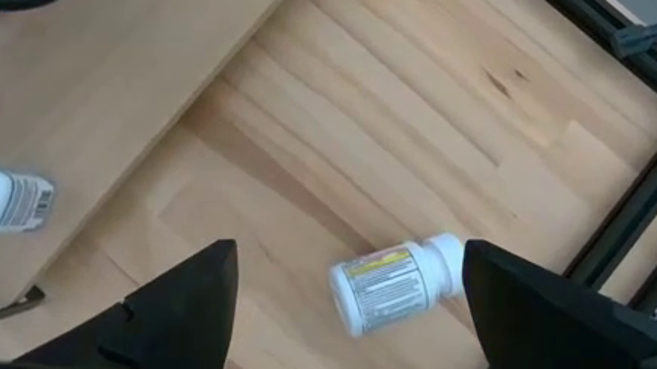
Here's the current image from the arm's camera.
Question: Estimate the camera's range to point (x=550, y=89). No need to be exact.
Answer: 40 centimetres or so.

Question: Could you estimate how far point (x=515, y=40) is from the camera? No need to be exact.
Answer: Point (x=515, y=40) sits about 41 centimetres away.

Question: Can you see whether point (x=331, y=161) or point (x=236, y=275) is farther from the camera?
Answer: Point (x=331, y=161) is the more distant one.

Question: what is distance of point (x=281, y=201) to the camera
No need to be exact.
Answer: About 38 centimetres from the camera.

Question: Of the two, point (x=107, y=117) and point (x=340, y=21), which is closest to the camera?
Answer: The closer one is point (x=107, y=117).

